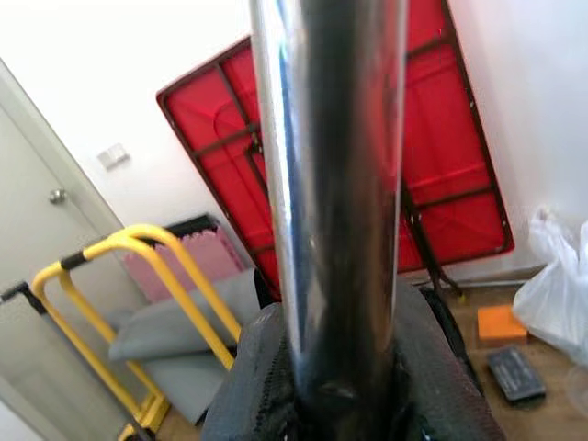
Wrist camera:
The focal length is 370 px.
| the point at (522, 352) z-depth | 1.037 metres |
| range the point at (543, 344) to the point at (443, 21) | 0.901 metres |
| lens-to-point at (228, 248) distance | 1.460 metres |
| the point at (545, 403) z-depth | 0.921 metres |
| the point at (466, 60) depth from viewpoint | 0.961 metres |
